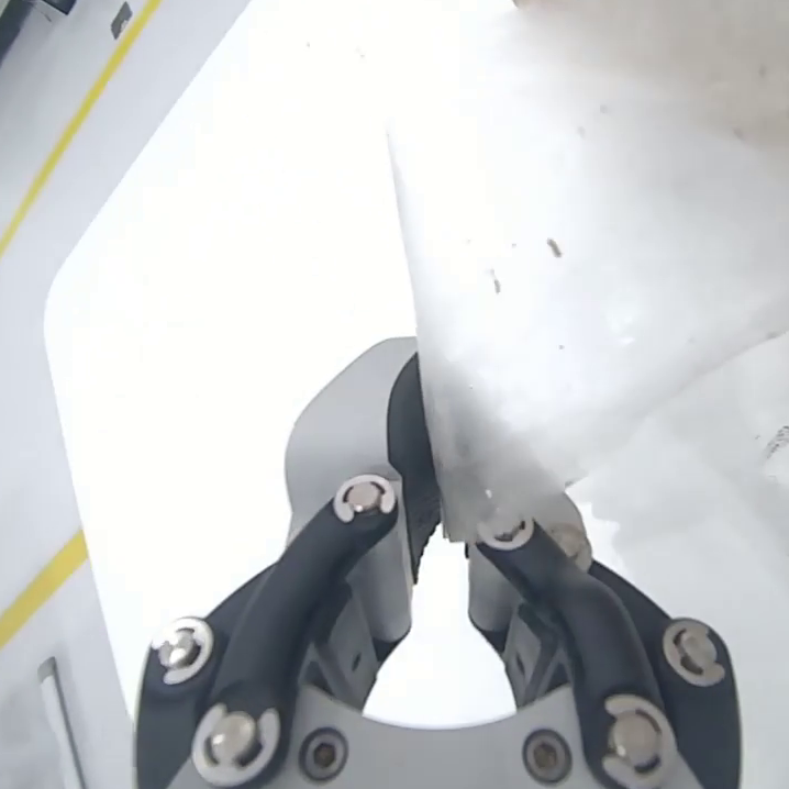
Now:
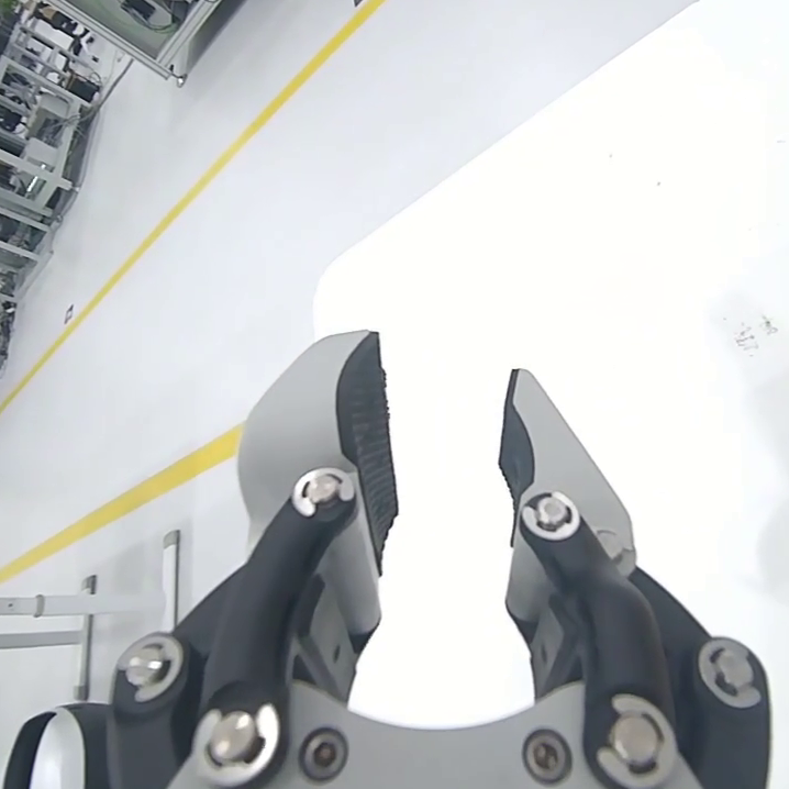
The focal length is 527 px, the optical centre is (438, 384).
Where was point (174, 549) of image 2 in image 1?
[52, 680]
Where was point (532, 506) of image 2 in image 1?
moved
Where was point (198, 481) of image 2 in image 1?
[58, 598]
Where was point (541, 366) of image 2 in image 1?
[284, 311]
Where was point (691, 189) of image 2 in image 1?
[396, 48]
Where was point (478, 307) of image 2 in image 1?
[208, 268]
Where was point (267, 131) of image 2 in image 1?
[50, 189]
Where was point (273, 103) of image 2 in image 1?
[51, 159]
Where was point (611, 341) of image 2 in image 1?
[350, 252]
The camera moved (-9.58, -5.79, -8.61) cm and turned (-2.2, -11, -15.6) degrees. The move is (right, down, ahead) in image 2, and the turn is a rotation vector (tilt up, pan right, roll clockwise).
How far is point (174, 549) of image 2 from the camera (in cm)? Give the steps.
Same point in image 1: (52, 680)
Lens distortion: too large to triangulate
Depth ≈ 172.5 cm
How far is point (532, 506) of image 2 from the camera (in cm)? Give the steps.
Same point in image 1: it moved, so can't triangulate
Depth ≈ 9.3 cm
